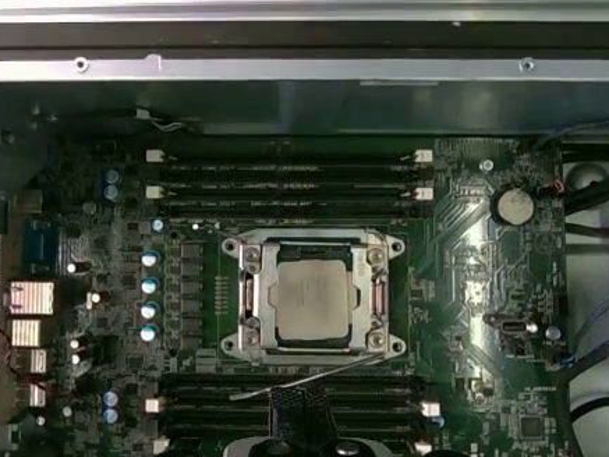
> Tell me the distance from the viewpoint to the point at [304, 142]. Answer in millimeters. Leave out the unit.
316
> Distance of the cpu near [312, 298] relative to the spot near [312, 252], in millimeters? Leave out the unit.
25
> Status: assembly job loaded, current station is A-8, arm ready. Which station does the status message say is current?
Station A-8
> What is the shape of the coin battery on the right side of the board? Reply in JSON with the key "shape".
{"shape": "round"}
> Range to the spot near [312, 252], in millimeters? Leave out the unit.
312
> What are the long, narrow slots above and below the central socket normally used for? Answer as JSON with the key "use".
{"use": "holding memory modules"}
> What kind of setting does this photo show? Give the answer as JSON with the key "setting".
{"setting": "inside an open computer case"}
